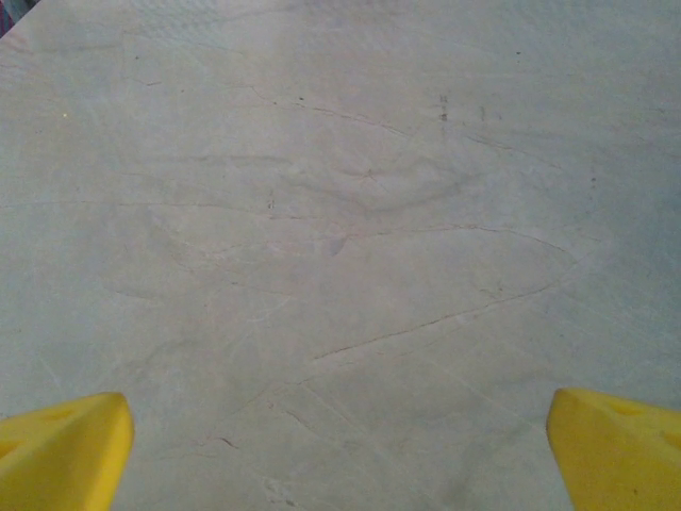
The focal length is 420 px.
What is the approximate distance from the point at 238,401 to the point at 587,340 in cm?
12.9

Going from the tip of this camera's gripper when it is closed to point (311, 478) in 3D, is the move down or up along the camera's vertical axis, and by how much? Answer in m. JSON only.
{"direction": "down", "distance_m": 0.033}

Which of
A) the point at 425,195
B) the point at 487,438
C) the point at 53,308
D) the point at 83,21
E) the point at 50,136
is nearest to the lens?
the point at 487,438

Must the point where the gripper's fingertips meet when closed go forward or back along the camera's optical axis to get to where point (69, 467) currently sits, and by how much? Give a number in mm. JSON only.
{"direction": "back", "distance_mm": 19}

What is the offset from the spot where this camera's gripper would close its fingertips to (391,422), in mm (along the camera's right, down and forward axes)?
(18, 19, 45)

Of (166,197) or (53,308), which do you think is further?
(166,197)

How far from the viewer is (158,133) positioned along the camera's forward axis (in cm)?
23.4

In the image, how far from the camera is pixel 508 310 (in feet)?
0.53

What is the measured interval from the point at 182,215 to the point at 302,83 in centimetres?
12.3

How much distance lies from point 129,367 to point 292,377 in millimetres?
60

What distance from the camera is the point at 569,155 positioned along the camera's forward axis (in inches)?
8.52

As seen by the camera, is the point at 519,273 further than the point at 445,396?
Yes

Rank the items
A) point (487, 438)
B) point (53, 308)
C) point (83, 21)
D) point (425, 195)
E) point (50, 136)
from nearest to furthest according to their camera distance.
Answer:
point (487, 438)
point (53, 308)
point (425, 195)
point (50, 136)
point (83, 21)

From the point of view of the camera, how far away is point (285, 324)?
16.0 cm

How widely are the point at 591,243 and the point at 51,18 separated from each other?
408 mm

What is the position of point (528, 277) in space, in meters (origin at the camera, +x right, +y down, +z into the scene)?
(0.080, 0.008, 0.171)

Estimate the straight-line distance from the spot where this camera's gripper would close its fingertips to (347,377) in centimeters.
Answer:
5.5

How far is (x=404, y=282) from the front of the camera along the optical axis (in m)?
0.17

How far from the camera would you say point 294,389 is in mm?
145

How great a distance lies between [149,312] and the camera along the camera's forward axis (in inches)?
6.47

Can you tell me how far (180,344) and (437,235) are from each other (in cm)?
11.5

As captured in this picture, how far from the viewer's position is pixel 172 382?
0.481 ft

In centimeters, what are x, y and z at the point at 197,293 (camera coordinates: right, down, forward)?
(-5.6, 1.5, 16.9)

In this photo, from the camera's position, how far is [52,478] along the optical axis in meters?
0.07

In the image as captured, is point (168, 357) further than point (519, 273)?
No

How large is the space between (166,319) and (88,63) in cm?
22.3

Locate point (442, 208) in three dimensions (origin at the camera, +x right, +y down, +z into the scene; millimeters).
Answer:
(50, -23, 196)
